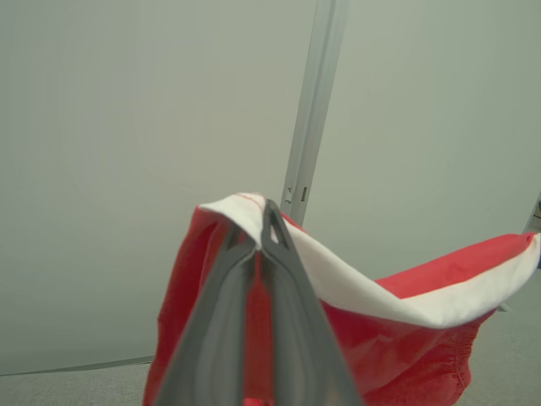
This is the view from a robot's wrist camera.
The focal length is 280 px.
Compute the depth of the point at (x=336, y=151) in camera coordinates. Reply in plain English.
The point at (x=336, y=151) lies at roughly 59.7 cm from the camera.

Can you tell me whether the point at (x=313, y=80) or the point at (x=122, y=24) is closer to the camera? Reply in plain English.
Of the point at (x=313, y=80) and the point at (x=122, y=24), the camera is closer to the point at (x=122, y=24).

Need depth of the point at (x=46, y=122) from the camera. Reply in plain English.
Along the camera's viewing axis, the point at (x=46, y=122) is 36.8 cm out.

Which of the point at (x=397, y=230) and the point at (x=385, y=51) is the camera farther from? Reply in plain English.
Of the pair the point at (x=397, y=230) and the point at (x=385, y=51), the one farther out is the point at (x=397, y=230).

How far is the point at (x=202, y=21) from me, looking through this camera? Reply in plain English.
Looking through the camera, the point at (x=202, y=21) is about 40.3 cm away.

The point at (x=336, y=151) and the point at (x=122, y=24): distance? Reply in plain English.
The Euclidean distance from the point at (x=336, y=151) to the point at (x=122, y=24) measures 44.8 cm.

Give the 3D distance separating the point at (x=397, y=230) and the point at (x=385, y=51). Reply in plain English.
The distance from the point at (x=397, y=230) to the point at (x=385, y=51) is 44.1 cm.

Report the point-to-point distance between the point at (x=313, y=80) and the point at (x=202, y=21). Reply in plain English.
Measured in 3D, the distance from the point at (x=313, y=80) to the point at (x=202, y=21) is 22.2 cm.

